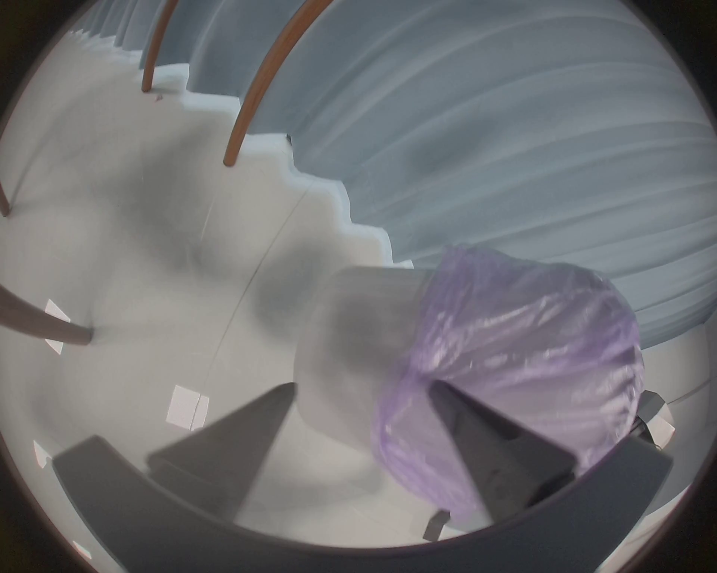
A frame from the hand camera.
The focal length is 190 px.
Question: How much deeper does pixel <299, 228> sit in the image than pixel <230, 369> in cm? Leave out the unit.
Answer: 16.0

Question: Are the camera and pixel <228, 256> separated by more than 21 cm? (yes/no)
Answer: yes

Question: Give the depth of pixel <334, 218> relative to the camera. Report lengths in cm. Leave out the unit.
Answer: 53.8

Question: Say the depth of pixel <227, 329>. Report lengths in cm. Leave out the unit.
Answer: 30.0

